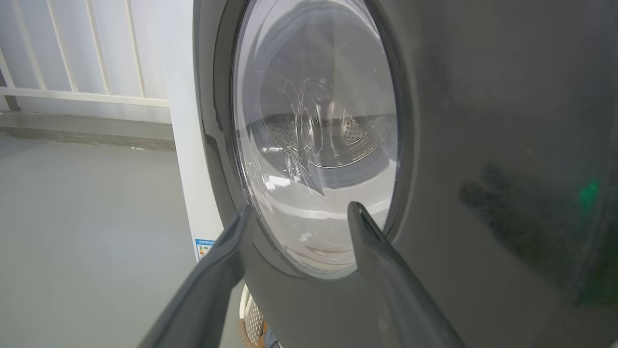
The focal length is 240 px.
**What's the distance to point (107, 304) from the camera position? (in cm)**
52.3 centimetres.

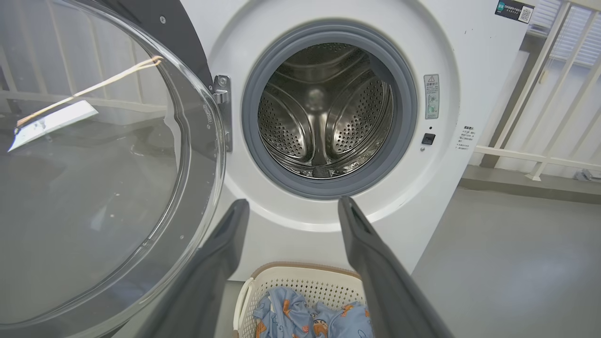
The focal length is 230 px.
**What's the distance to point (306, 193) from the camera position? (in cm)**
48.9 centimetres.

